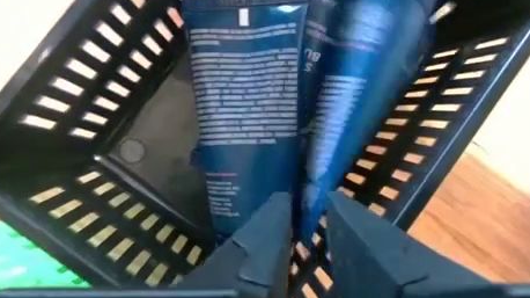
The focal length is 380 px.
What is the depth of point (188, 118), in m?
0.156
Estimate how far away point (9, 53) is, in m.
0.152
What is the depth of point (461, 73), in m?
0.130
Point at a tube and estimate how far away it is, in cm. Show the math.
Position in the image: (242, 24)
Edges: (198, 117), (298, 107)
Size in the image = √((298 - 198)² + (117 - 107)²) = 100 px
Real size ≈ 3.4 cm
Distance from the camera = focal length × real size / size in the image = 380 × 3.4 / 100 = 12.9 cm
